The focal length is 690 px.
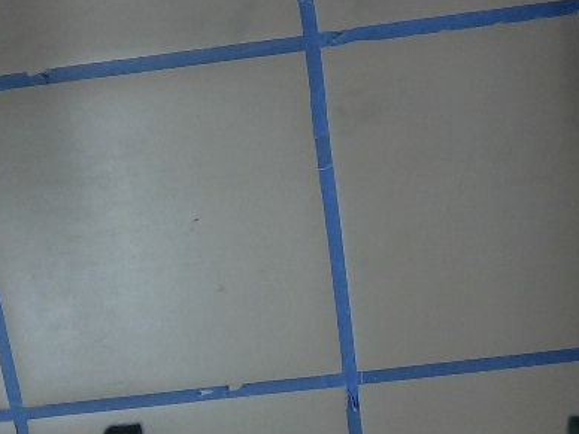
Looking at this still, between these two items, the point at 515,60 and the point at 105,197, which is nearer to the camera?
the point at 515,60

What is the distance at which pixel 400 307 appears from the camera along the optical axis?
0.490 m

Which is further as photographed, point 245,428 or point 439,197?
point 245,428

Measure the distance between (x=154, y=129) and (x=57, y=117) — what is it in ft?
0.215

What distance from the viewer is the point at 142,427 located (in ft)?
1.703

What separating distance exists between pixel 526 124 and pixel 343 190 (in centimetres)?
12.8

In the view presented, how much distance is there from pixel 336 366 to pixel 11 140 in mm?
275

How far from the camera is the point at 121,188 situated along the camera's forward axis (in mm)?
477

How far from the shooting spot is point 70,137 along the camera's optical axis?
470 mm

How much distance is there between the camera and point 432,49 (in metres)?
0.448

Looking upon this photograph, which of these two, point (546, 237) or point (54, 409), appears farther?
point (54, 409)

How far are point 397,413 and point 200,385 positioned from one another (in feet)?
0.474

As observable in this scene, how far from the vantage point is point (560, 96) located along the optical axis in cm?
45.2

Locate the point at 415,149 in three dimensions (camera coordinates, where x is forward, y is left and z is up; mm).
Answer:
(464, -85, 45)

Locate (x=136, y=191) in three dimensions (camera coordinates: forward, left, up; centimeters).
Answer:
(47.7, 10.5, 1.8)

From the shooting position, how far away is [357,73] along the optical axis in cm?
45.3

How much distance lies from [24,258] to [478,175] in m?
0.319

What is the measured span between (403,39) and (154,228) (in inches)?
8.34

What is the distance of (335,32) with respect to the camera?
447 mm

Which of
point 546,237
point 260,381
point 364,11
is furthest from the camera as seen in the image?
point 260,381

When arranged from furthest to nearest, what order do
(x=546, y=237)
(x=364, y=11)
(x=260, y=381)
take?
(x=260, y=381), (x=546, y=237), (x=364, y=11)

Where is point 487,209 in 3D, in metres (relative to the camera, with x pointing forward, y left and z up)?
(0.471, -0.135, 0.005)

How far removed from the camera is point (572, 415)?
1.658 ft
